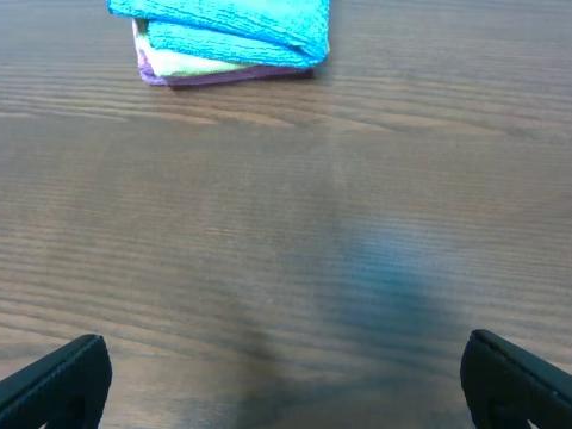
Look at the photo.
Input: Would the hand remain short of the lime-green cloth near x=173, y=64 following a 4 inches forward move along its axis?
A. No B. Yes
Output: B
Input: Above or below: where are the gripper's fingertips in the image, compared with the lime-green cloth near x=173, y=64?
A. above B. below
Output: B
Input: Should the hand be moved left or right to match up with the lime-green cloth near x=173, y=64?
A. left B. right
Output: A
